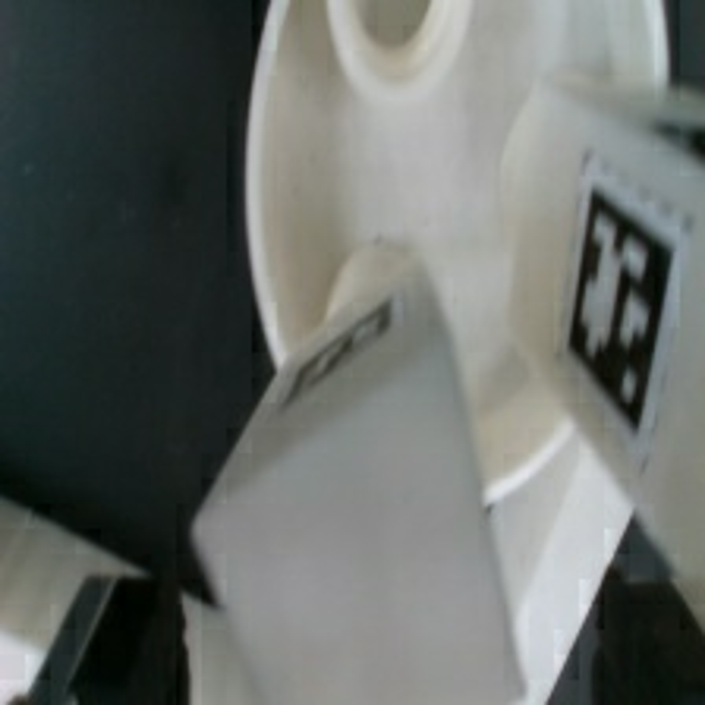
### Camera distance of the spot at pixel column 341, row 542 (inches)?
2.6

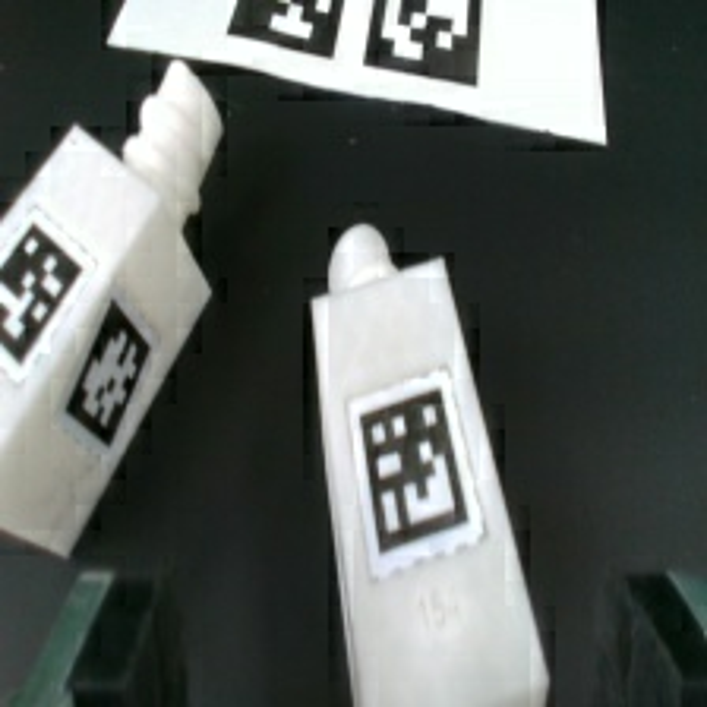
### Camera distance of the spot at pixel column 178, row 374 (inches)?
6.3

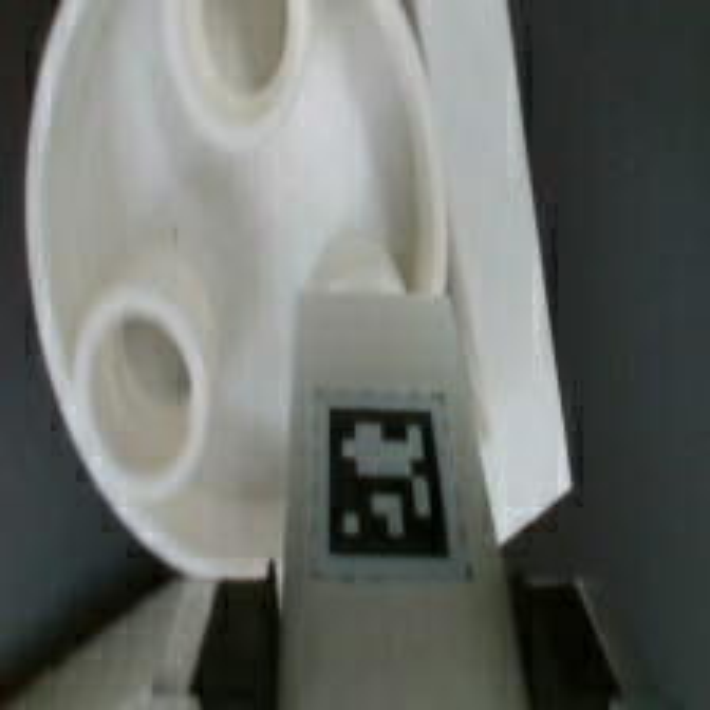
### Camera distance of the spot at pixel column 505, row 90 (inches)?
4.8

